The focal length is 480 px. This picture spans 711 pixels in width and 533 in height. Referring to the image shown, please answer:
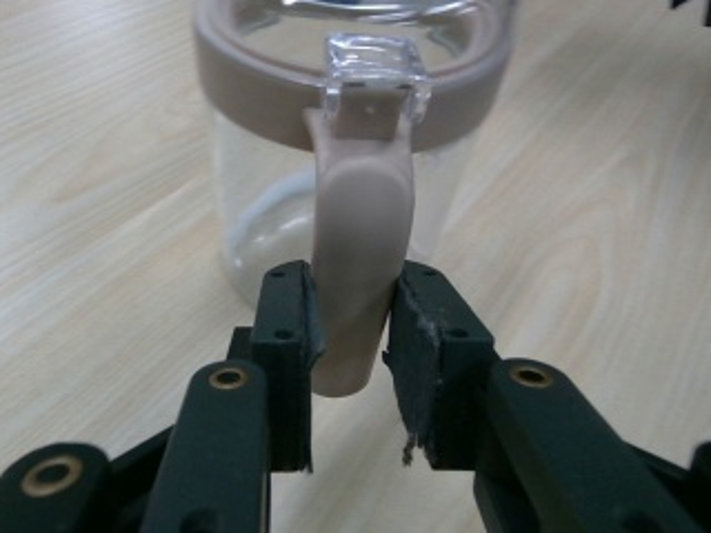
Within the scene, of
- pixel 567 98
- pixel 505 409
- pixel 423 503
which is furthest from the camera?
pixel 567 98

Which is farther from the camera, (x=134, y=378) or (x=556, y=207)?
(x=556, y=207)

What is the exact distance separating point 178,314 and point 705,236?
225 millimetres

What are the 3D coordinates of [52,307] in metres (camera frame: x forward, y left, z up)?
(0.157, 0.105, -0.014)

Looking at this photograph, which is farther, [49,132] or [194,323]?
[49,132]

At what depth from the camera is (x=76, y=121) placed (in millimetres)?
222

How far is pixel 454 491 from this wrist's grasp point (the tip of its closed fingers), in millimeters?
68

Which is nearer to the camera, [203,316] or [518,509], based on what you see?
[518,509]

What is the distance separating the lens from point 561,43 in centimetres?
33.7

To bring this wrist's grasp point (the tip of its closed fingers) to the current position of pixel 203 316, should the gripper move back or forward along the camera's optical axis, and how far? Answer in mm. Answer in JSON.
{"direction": "forward", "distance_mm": 50}

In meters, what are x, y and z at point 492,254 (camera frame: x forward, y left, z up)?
(0.201, -0.055, 0.005)

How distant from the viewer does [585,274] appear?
7.89 inches

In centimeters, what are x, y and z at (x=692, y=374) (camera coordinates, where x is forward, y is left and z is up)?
(17.6, -11.5, -3.7)

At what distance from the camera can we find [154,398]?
0.143 metres

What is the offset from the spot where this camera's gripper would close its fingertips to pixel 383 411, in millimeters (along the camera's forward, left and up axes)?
(38, -9, -38)

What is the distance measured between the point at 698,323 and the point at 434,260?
0.100 metres

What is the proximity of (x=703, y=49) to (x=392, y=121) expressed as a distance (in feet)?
1.231

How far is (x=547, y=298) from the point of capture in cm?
19.0

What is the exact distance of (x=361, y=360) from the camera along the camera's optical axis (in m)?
0.101

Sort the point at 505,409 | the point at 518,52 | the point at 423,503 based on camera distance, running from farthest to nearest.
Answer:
the point at 518,52
the point at 423,503
the point at 505,409

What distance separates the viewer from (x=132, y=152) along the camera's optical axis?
0.700 ft

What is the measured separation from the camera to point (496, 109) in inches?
10.73

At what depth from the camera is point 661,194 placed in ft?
0.791

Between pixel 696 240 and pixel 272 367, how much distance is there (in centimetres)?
22.1

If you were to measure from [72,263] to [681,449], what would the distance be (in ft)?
0.701

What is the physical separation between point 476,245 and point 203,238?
0.111 metres

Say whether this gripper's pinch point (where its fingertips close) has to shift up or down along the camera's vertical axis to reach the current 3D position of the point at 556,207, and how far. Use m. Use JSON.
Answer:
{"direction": "up", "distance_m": 0.034}
